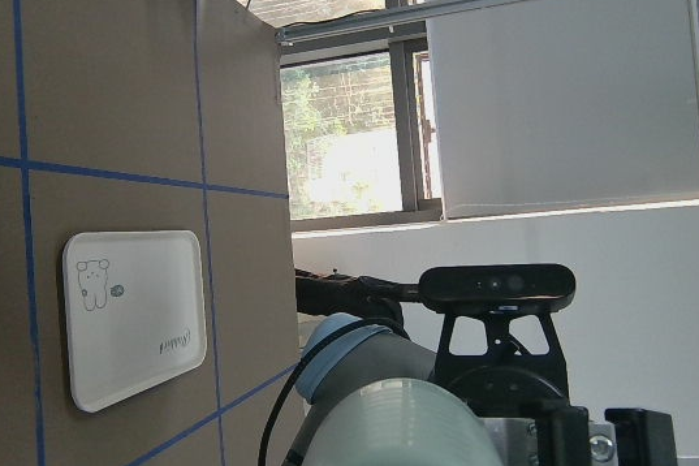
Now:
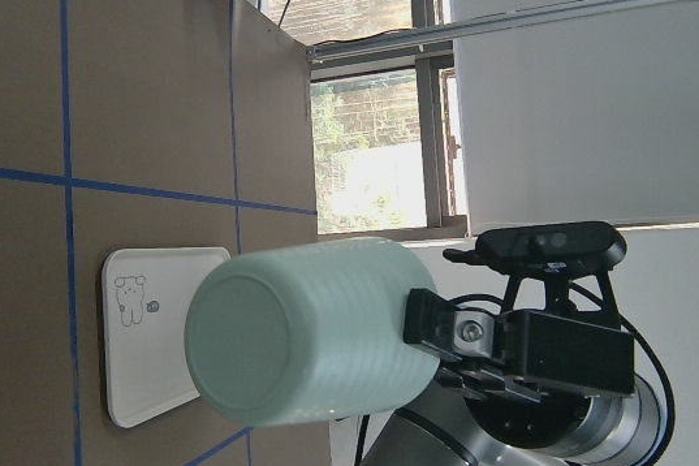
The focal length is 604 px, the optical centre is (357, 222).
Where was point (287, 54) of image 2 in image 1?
[255, 35]
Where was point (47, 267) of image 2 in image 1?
[4, 251]
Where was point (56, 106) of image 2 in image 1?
[10, 86]
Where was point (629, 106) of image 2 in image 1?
[601, 87]
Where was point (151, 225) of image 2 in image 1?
[114, 209]
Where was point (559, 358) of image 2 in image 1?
moved
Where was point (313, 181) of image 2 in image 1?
[283, 165]
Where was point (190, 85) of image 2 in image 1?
[153, 66]
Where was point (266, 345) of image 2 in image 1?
moved
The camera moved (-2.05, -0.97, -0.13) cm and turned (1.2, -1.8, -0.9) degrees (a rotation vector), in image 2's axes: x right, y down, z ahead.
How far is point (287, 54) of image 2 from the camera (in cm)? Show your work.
In image 1: (255, 35)
Lens distortion: small
With the camera's turn undone = (255, 35) rotated by (-1.2, 1.8, 0.9) degrees = (278, 48)
Disparity in x = 278 − 287 = -9 px, too small to triangulate
Estimated depth ≈ 134.5 cm
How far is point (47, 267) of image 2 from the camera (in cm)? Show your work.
In image 1: (4, 251)
Lens distortion: small
With the camera's turn undone = (4, 251) rotated by (-1.2, 1.8, 0.9) degrees = (28, 258)
Disparity in x = 28 − 47 = -19 px
Pixels from centre = 28 − 357 = -329 px
Depth = (focal length × move right − pixels from centre × move ahead) / disparity = (604 × (-2.05) − (-329) × (-0.13)) / (-19) = (-1238.2 − 42.77) / (-19) = -1280.97 / (-19) = 67.4 cm
